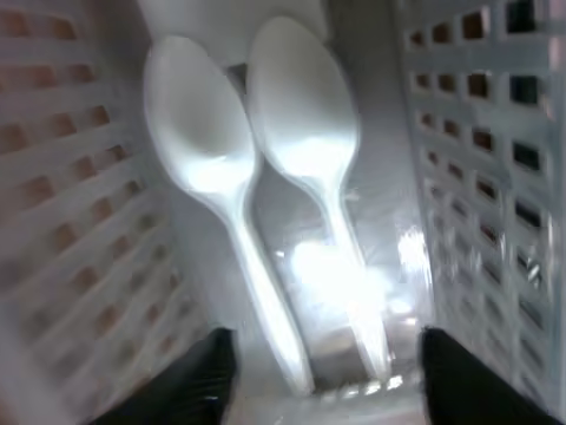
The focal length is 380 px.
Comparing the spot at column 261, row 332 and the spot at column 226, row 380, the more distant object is the spot at column 261, row 332.
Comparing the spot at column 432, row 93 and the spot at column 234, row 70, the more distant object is the spot at column 234, row 70.
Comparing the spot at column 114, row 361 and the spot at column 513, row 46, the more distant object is the spot at column 114, row 361.
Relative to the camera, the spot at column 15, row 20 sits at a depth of 105 millimeters.
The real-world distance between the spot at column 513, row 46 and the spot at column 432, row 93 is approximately 47 millimeters.
